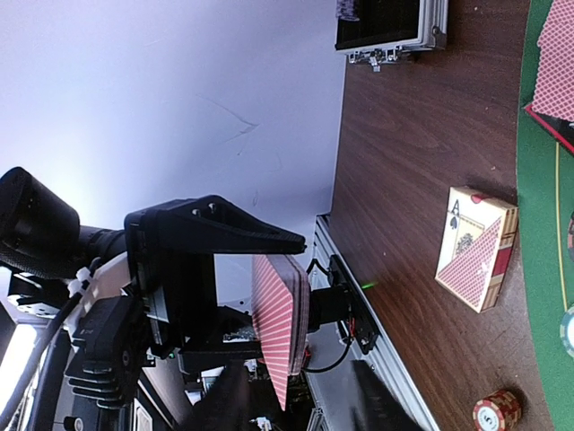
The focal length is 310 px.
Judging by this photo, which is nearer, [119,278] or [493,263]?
[119,278]

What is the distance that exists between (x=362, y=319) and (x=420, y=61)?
1.249 feet

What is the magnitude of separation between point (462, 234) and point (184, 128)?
1.545 feet

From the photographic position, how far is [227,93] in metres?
0.496

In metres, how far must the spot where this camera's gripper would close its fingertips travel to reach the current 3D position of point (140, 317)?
0.085

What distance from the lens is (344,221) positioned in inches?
21.05

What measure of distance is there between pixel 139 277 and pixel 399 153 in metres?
0.307

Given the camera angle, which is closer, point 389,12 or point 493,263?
point 493,263

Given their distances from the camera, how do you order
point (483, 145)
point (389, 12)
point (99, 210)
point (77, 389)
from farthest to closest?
point (99, 210)
point (389, 12)
point (483, 145)
point (77, 389)

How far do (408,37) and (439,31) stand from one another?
0.029 m

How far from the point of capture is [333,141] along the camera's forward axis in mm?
583

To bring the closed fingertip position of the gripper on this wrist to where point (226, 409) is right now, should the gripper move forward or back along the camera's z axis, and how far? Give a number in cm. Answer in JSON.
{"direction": "back", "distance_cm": 2.3}

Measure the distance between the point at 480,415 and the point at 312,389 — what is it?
0.752m

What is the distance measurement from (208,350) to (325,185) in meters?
0.499

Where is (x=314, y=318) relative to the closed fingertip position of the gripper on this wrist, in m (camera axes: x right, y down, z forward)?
(0.036, 0.118, 0.389)

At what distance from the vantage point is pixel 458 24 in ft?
0.695

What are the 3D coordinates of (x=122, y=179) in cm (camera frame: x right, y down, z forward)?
(-32.8, -6.6, 52.7)

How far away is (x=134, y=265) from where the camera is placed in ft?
0.536

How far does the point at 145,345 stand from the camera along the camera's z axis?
5.36 inches

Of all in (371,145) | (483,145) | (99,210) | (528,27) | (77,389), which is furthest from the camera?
(99,210)

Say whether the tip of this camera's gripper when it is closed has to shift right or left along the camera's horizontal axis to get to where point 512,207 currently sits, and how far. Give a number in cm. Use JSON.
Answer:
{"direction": "right", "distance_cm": 16.1}

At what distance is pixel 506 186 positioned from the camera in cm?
19.8

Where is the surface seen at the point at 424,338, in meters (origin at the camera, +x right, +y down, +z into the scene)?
(0.156, 0.146, 0.314)

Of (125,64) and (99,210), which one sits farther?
(99,210)

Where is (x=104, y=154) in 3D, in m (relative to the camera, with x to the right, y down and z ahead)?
(-0.353, -0.110, 0.494)

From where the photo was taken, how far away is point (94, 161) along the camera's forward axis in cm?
49.3

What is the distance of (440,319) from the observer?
287mm
